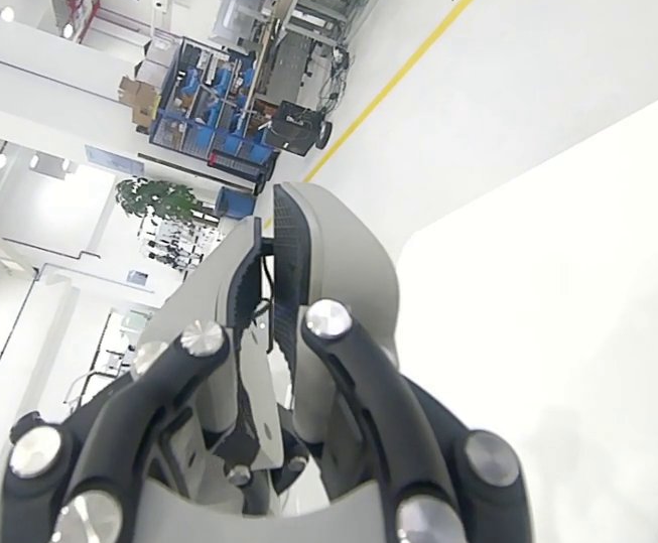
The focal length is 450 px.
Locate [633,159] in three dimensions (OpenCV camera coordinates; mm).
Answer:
(239, -94, 390)

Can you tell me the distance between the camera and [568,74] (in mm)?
1439

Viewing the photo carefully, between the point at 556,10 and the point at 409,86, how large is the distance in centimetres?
101.5

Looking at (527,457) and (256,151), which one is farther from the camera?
(256,151)

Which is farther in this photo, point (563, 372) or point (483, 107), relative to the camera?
point (483, 107)

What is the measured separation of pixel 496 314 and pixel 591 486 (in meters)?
0.163

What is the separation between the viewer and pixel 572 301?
0.410 metres

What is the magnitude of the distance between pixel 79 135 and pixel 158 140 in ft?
2.956

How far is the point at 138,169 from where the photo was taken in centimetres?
526.8

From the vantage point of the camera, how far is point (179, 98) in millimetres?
4821

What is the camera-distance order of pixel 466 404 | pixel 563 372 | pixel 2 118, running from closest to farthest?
pixel 563 372, pixel 466 404, pixel 2 118

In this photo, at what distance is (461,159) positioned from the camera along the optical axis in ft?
6.082

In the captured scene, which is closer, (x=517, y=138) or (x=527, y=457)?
(x=527, y=457)

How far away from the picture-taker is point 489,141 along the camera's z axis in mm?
1726

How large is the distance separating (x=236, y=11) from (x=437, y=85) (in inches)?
104.44

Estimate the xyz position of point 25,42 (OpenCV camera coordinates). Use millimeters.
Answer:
(-3511, -2642, 4426)

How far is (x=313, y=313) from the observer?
91 mm

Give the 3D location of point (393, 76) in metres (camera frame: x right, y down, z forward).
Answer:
(0.386, -1.225, 2.726)

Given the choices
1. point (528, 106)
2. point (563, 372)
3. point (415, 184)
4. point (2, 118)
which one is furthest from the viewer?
point (2, 118)

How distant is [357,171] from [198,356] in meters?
2.895

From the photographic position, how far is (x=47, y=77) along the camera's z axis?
451.4cm

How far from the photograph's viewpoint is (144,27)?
6434mm
